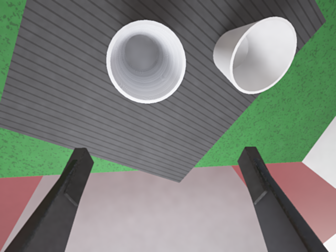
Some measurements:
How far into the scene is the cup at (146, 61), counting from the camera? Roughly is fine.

24 cm

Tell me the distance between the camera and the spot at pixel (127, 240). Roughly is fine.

48 cm

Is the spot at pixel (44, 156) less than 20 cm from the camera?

no

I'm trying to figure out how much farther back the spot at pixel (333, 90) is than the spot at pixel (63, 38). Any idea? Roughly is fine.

15 cm

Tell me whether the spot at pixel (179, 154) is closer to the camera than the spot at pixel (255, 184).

no

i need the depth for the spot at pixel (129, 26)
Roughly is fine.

13 cm

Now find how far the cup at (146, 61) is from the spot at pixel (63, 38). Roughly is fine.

11 cm

